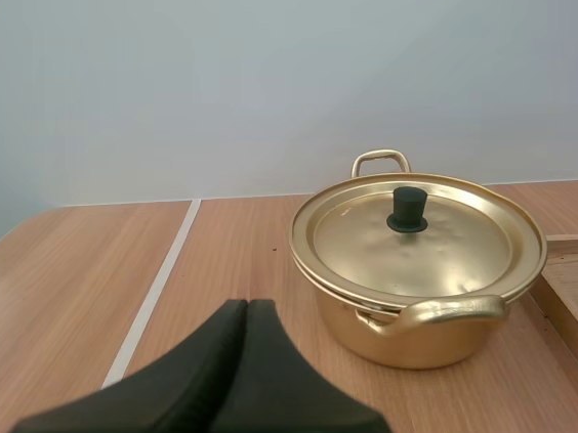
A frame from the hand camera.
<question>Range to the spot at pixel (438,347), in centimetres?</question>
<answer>approximately 23.7 cm</answer>
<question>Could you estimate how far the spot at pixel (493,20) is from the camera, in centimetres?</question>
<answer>approximately 39.1 cm</answer>
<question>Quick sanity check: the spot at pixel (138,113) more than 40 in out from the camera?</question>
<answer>no</answer>
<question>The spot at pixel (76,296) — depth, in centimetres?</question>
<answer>approximately 35.9 cm</answer>
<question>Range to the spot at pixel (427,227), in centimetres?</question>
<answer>approximately 27.2 cm</answer>
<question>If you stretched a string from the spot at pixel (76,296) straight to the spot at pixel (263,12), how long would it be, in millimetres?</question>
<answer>approximately 324 mm</answer>
